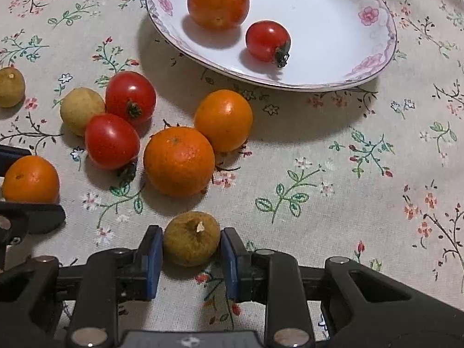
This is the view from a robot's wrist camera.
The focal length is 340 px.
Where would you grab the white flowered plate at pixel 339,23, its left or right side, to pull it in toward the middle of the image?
left
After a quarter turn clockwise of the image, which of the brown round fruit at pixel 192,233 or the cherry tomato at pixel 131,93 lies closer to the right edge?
the cherry tomato
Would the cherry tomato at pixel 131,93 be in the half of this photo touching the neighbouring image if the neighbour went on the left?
yes
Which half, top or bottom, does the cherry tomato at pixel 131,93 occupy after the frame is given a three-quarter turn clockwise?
bottom
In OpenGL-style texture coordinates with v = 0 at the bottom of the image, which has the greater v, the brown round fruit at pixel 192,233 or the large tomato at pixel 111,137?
the large tomato
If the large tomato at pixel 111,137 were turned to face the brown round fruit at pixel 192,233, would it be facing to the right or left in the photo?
right
